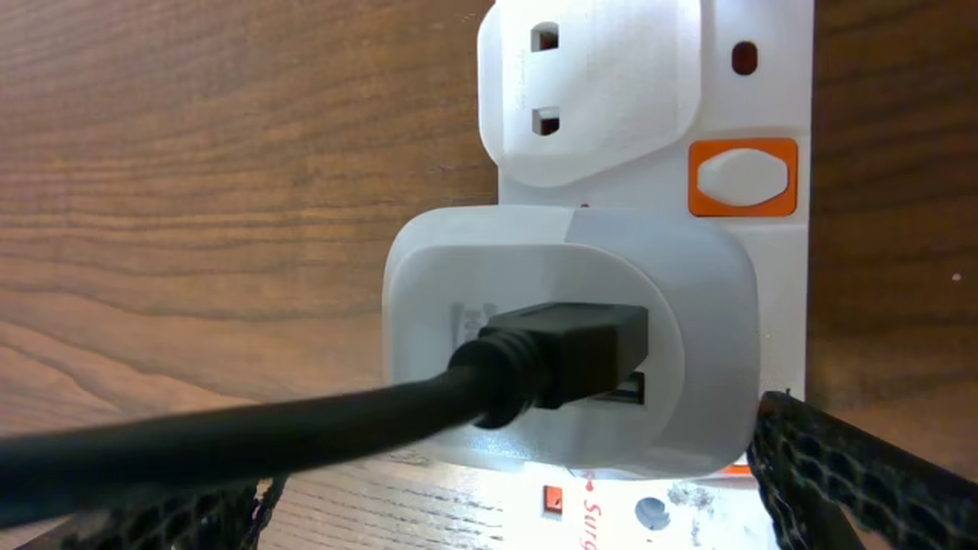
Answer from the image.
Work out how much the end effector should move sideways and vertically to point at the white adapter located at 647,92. right 0.032 m / up 0.063 m
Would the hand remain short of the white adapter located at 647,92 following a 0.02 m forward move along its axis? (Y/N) Y
